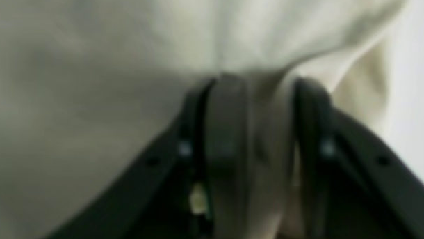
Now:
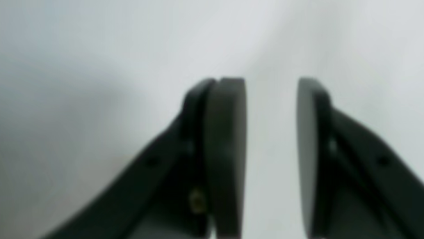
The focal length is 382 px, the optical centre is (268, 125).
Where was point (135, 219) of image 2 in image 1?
on the gripper
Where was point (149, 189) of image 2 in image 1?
on the gripper
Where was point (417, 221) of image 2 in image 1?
on the gripper
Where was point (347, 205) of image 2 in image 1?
on the gripper
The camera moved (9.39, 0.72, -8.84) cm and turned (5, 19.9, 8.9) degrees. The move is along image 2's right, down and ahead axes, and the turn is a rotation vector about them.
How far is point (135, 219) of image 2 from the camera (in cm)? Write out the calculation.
Same point in image 1: it moves with the camera, so can't triangulate
Estimated depth: about 6.6 cm
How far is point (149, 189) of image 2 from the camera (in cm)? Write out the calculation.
Same point in image 1: it moves with the camera, so can't triangulate
Estimated depth: about 7.3 cm
